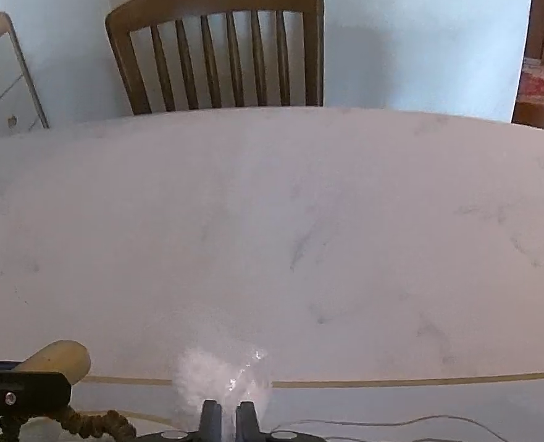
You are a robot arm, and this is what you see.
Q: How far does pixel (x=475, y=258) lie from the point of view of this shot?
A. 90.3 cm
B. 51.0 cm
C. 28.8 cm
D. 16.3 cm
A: C
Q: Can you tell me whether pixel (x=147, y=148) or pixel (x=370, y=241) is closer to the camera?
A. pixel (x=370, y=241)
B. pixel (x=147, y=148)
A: A
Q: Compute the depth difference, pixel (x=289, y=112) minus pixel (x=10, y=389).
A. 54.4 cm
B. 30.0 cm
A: B
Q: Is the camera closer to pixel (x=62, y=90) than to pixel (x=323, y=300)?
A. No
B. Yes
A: A
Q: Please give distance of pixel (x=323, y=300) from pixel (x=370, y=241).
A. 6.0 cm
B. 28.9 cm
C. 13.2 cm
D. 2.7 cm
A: A
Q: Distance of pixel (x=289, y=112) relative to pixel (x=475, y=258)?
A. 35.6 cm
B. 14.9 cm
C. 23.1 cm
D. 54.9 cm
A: C
